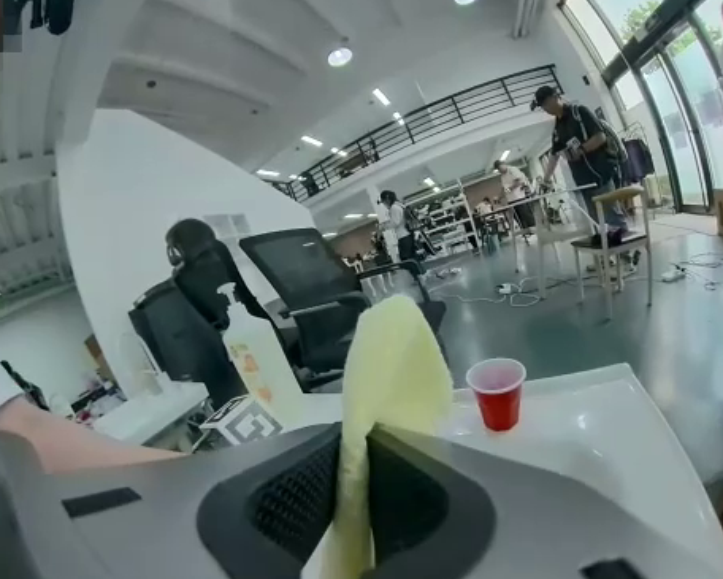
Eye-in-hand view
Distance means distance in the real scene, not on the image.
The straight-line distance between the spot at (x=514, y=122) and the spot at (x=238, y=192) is 18.7 ft.
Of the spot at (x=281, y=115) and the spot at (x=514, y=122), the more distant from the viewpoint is the spot at (x=281, y=115).
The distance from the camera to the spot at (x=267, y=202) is 12.2 ft.
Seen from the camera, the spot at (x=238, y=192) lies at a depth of 10.5 ft.
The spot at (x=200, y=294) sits 3.3 ft from the camera.
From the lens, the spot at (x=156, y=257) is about 6.0 ft away.
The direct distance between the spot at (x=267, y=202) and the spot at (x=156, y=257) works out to 7.3 ft.
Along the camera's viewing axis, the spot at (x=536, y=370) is 3.3 ft out.
